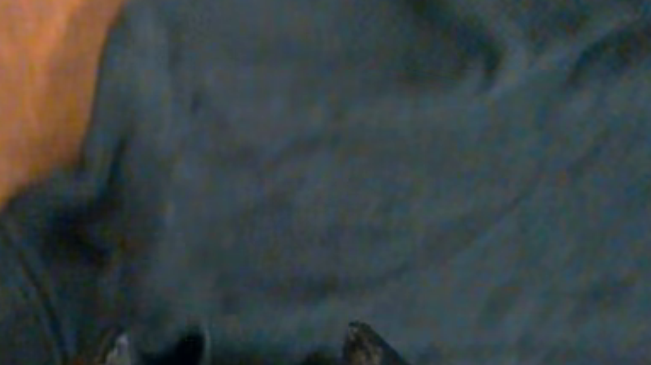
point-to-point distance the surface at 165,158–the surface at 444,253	8.6 centimeters
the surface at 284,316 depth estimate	15.3 centimeters
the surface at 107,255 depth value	14.0 centimeters
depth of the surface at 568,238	18.3 centimeters
